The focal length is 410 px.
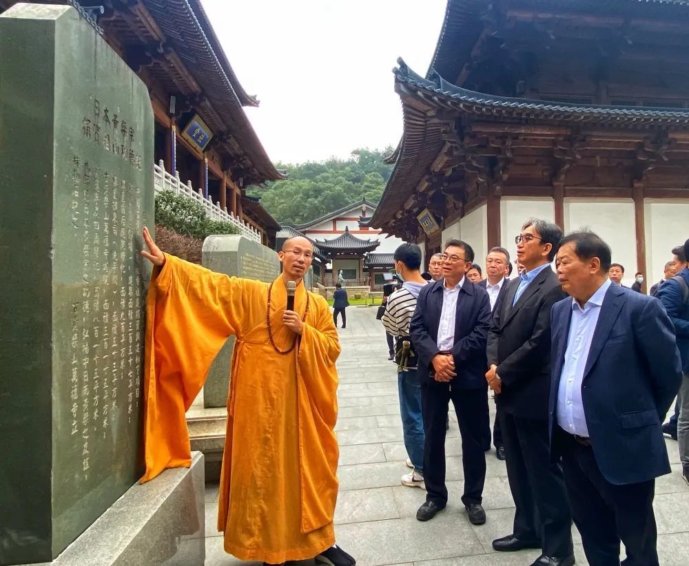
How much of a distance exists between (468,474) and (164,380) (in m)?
1.98

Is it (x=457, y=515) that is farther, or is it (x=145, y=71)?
(x=145, y=71)

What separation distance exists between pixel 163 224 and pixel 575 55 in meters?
9.15

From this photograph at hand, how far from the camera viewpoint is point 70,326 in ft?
4.66

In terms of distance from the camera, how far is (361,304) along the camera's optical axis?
27703 mm

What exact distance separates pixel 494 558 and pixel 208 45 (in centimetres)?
1020

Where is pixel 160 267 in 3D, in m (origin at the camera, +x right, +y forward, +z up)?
(-0.91, 2.02, 0.08)

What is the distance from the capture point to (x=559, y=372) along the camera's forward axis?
1.94 metres

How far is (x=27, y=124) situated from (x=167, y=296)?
891 mm

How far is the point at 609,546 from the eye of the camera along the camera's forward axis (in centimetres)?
186

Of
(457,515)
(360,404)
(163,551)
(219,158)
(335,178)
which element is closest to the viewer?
(163,551)

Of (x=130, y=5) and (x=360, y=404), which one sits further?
(x=130, y=5)

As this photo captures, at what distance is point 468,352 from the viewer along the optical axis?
2.61m

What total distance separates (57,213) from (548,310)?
7.46 feet

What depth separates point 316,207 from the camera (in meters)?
56.7

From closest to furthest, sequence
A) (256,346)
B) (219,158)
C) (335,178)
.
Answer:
(256,346)
(219,158)
(335,178)

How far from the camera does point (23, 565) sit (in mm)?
1321

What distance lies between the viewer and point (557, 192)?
8195 millimetres

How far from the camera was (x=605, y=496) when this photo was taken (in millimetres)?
1781

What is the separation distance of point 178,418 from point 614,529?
2136mm

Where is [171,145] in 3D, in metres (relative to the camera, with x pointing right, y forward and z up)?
(-4.75, 11.22, 3.77)

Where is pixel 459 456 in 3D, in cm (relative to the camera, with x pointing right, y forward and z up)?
(102, 365, -155)

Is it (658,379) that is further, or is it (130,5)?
(130,5)
